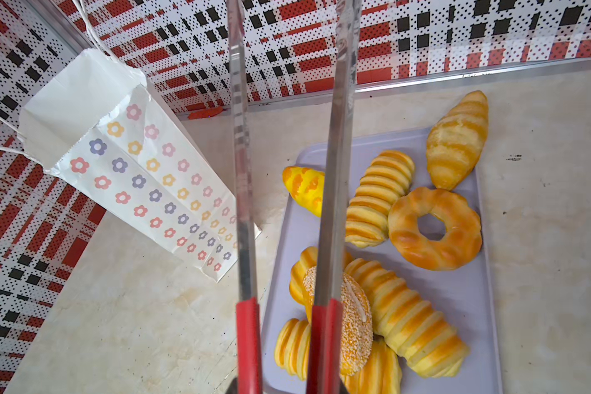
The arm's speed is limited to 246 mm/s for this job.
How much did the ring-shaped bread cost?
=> Can't tell from the photo.
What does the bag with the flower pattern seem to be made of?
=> It seems to be made of paper.
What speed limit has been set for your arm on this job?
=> My arm's speed is limited to 246 mm/s.
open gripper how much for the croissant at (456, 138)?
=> 0.068 metres
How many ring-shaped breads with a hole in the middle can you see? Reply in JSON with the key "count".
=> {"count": 1}
